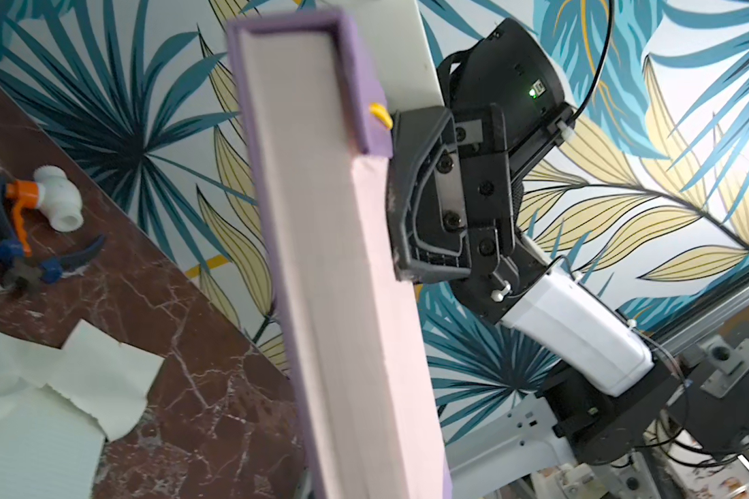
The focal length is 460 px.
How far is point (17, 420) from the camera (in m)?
0.361
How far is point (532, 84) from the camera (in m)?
0.251
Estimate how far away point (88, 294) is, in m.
0.517
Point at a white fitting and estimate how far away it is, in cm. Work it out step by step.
Pixel: (57, 192)
Endpoints: (54, 165), (64, 232)
Apparent span = √((64 − 54)² + (232 − 165)²) = 68 px
Real span ≈ 7.8 cm
Depth = focal length × real span / apparent span = 460 × 7.8 / 68 = 52.8 cm
